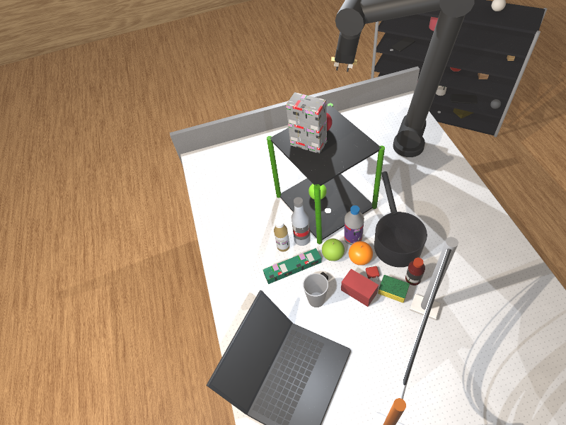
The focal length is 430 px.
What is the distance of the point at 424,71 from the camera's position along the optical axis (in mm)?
1478

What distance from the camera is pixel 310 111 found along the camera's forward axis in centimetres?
127.2

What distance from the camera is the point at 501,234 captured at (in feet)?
5.011

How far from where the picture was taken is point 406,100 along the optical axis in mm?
1981

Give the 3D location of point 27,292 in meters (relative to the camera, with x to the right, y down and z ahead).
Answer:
(-1.383, 0.432, 2.348)

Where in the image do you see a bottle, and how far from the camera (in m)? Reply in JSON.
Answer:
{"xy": [354, 225], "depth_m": 1.457}

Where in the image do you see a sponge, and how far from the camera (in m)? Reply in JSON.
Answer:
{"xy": [393, 288], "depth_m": 1.402}

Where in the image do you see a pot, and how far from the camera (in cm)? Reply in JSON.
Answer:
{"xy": [398, 234], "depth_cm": 156.2}

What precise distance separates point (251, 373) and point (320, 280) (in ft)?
1.167

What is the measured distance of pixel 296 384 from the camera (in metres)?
1.281

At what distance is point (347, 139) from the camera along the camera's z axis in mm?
1428

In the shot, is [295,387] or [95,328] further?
[95,328]

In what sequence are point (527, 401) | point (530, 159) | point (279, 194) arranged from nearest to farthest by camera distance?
point (527, 401) → point (279, 194) → point (530, 159)

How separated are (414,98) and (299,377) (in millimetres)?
1049

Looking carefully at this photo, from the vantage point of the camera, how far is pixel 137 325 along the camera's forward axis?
7.132ft

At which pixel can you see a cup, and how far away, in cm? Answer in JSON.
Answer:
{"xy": [315, 287], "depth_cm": 143.9}

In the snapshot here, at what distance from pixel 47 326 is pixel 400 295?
1.814 m

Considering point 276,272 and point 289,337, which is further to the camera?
point 276,272

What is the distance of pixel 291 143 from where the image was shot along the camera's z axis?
4.672 ft

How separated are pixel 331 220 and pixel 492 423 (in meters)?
0.801

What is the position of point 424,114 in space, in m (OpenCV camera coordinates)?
(0.531, -0.367, 1.619)
